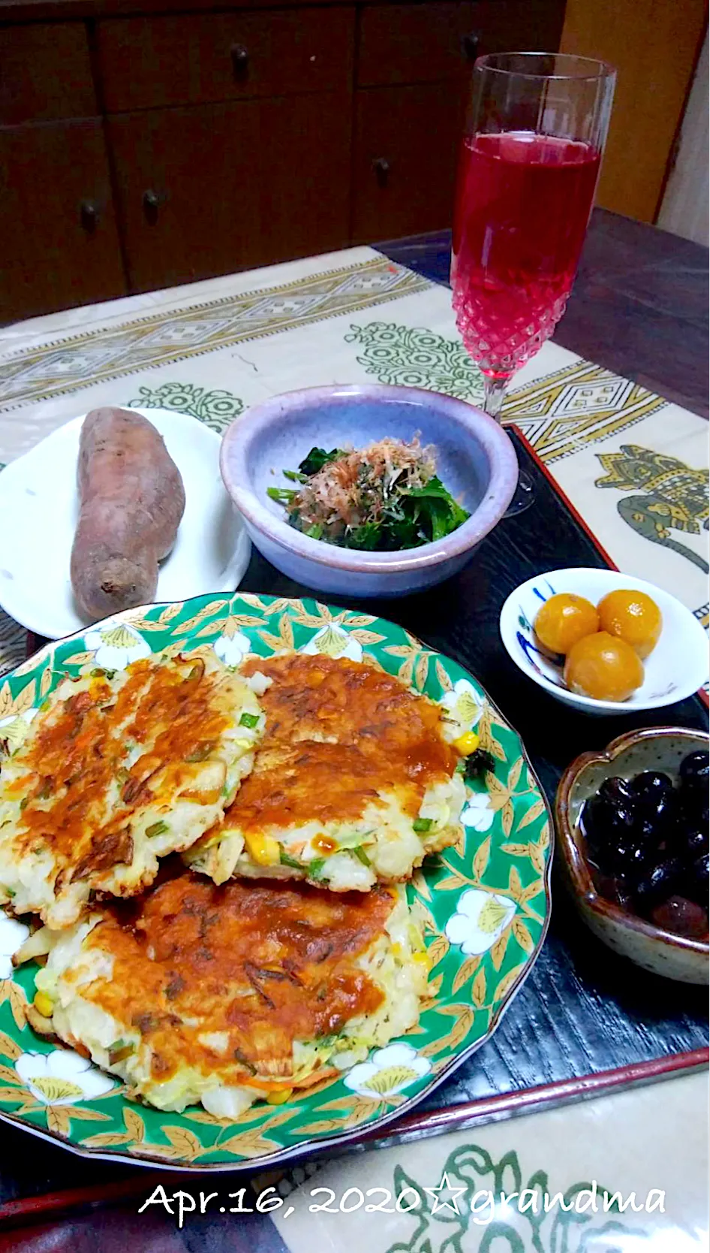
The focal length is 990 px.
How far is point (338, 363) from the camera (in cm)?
64.8
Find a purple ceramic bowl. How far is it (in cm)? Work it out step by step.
Location: (359, 426)
Endpoints: (222, 476), (515, 484)
Apparent size = sqrt((515 - 222)^2 + (484 - 476)^2) = 293 px
Actual size ≈ 13.9 cm
Depth = focal length * actual size / apparent size = 990 * 13.9 / 293 = 47.0 cm
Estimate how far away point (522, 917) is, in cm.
32.9
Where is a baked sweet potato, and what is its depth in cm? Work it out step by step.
Location: (121, 511)
Endpoints: (114, 611), (129, 414)
Apparent size = sqrt((129 - 114)^2 + (611 - 414)^2) = 198 px
Actual size ≈ 9.1 cm
Depth = focal length * actual size / apparent size = 990 * 9.1 / 198 = 45.5 cm
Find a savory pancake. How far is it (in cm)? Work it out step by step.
Location: (232, 988)
Endpoints: (37, 1003), (427, 969)
Apparent size = sqrt((427 - 37)^2 + (1003 - 969)^2) = 391 px
Actual size ≈ 12.4 cm
Depth = focal length * actual size / apparent size = 990 * 12.4 / 391 = 31.4 cm
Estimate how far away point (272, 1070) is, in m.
0.300
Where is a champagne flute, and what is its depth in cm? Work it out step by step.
Location: (522, 207)
Endpoints: (511, 511), (549, 52)
Apparent size = sqrt((549 - 511)^2 + (511 - 52)^2) = 461 px
Actual size ≈ 20.4 cm
Depth = focal length * actual size / apparent size = 990 * 20.4 / 461 = 43.8 cm
